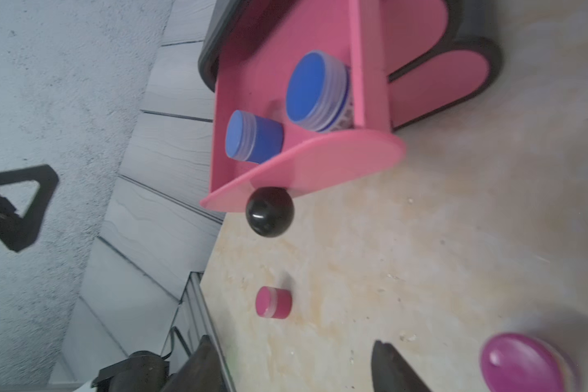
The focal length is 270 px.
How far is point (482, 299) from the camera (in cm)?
17.6
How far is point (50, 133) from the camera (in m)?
0.504
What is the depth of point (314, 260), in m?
0.318
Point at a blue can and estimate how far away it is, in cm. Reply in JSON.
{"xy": [256, 134], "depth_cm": 17.6}
